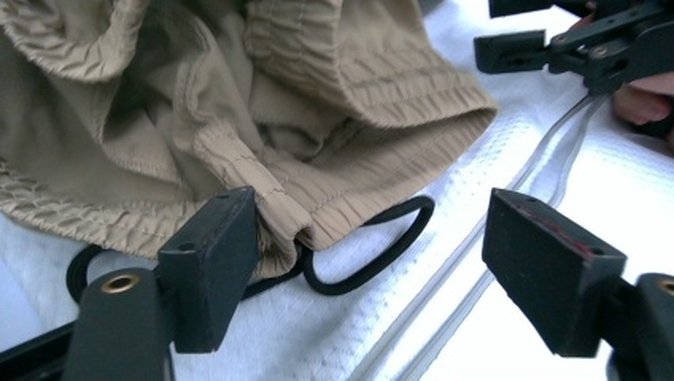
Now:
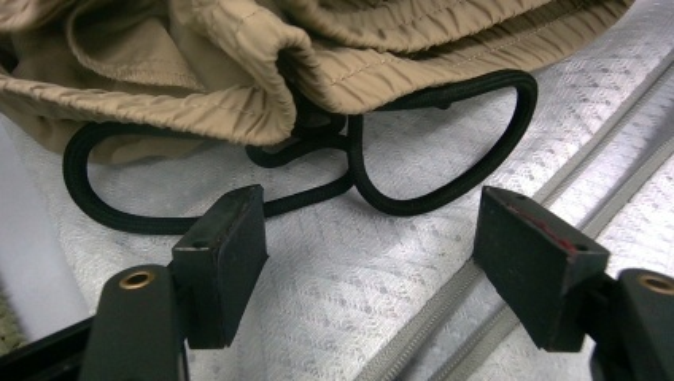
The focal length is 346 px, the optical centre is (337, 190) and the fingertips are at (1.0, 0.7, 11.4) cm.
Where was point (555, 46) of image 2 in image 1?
[447, 154]
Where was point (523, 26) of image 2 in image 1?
[426, 136]
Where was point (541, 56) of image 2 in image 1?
[438, 165]
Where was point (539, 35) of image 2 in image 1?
[437, 144]
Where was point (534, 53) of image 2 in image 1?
[434, 162]
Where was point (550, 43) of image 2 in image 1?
[444, 152]
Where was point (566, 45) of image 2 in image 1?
[454, 152]
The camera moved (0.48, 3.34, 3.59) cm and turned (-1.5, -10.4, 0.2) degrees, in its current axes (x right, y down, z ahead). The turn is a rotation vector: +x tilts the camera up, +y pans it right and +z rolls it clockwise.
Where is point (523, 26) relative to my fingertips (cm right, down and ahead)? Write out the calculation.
Same point in image 1: (426, 136)
Lens distortion: small
Corrected for the turn = (426, 136) rotated by (1.5, 10.4, -0.2) degrees = (497, 122)
Disparity in y = 122 - 26 = 96 px
Pixels from centre = 122 - 190 = -68 px
Depth = (focal length × move down - pixels from centre × move ahead) / disparity = (346 × 3.34 - (-68) × 3.59) / 96 = (1155.64 - (-244.12)) / 96 = 1399.76 / 96 = 14.6 cm
Right of the camera ≈ 8.0 cm
Down from the camera ≈ -7.0 cm
Offset = (right, down, depth) - fingertips = (8.0, -7.0, 14.6) - (1.0, 0.7, 11.4) = (7.0, -7.7, 3.2) cm
Between the fingers? no
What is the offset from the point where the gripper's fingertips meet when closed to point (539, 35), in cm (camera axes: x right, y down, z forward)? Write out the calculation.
Same point in image 1: (437, 144)
Lens distortion: small
Corrected for the turn = (437, 144) rotated by (1.5, 10.4, -0.2) degrees = (510, 130)
Disparity in y = 130 - 35 = 95 px
Pixels from centre = 130 - 190 = -60 px
Depth = (focal length × move down - pixels from centre × move ahead) / disparity = (346 × 3.34 - (-60) × 3.59) / 95 = (1155.64 - (-215.4)) / 95 = 1371.04 / 95 = 14.4 cm
Right of the camera ≈ 8.5 cm
Down from the camera ≈ -6.6 cm
Offset = (right, down, depth) - fingertips = (8.5, -6.6, 14.4) - (1.0, 0.7, 11.4) = (7.5, -7.3, 3.0) cm
Between the fingers? no
